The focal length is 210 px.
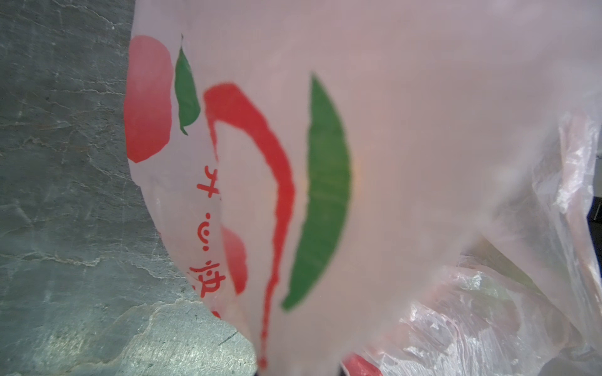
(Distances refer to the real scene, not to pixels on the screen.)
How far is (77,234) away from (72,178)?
3.5cm

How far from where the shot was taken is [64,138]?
0.141 meters

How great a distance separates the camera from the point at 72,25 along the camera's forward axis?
14.9cm

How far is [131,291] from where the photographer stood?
149 millimetres

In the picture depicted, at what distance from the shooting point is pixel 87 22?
153mm

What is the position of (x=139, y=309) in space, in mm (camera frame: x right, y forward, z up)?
(-115, 149, -85)

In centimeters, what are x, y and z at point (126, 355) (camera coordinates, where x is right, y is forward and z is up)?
(-11.8, 14.3, -11.1)

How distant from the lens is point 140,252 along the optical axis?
15.3 cm

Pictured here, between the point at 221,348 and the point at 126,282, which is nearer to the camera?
the point at 126,282

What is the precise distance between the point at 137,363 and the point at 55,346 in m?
0.047

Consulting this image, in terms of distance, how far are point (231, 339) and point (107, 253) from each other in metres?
0.113

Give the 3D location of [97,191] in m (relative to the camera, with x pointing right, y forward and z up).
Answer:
(-0.141, 0.146, -0.006)

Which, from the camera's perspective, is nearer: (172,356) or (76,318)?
(76,318)

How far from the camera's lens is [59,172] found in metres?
0.138

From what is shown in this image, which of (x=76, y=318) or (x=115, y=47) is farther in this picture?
(x=115, y=47)

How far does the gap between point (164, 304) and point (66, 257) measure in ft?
0.220

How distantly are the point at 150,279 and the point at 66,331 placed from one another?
0.048 meters

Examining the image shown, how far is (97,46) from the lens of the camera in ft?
0.506

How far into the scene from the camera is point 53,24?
14.4cm

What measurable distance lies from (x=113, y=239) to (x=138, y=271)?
0.027m

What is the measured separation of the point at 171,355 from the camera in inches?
6.10
